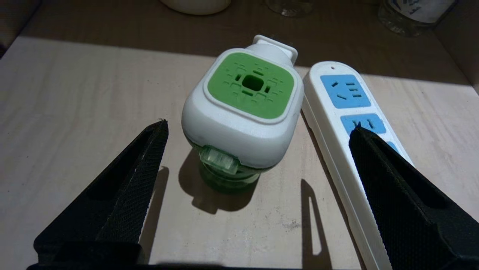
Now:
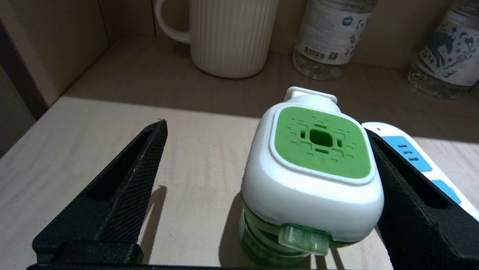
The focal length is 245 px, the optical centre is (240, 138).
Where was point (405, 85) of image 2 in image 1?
[373, 21]
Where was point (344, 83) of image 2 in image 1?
[312, 19]
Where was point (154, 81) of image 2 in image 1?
[116, 18]
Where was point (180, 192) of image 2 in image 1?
hidden
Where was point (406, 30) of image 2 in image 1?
out of view
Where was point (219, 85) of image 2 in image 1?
[184, 22]
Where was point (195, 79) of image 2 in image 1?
[160, 16]
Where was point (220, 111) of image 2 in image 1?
[185, 51]
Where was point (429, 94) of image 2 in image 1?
[394, 31]
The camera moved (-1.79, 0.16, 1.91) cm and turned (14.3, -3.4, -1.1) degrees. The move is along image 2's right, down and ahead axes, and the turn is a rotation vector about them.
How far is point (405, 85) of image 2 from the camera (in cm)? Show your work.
Same point in image 1: (373, 21)
Lens distortion: small
Corrected for the turn = (373, 21) rotated by (-14.3, 3.4, 1.1) degrees = (382, 89)
Parallax in x = 382 - 405 = -23 px
Pixels from centre = 382 - 240 = 142 px
Depth = (focal length · move right - pixels from centre · move ahead) / parallax = (245 · (-1.79) - 142 · 1.91) / (-23) = (-438.55 - 271.22) / (-23) = -709.77 / (-23) = 30.9 cm
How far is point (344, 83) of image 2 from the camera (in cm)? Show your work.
Same point in image 1: (312, 19)
Lens distortion: small
Corrected for the turn = (312, 19) rotated by (-14.3, 3.4, 1.1) degrees = (323, 88)
Parallax in x = 323 - 344 = -21 px
Pixels from centre = 323 - 240 = 83 px
Depth = (focal length · move right - pixels from centre · move ahead) / parallax = (245 · (-1.79) - 83 · 1.91) / (-21) = (-438.55 - 158.53) / (-21) = -597.08 / (-21) = 28.4 cm
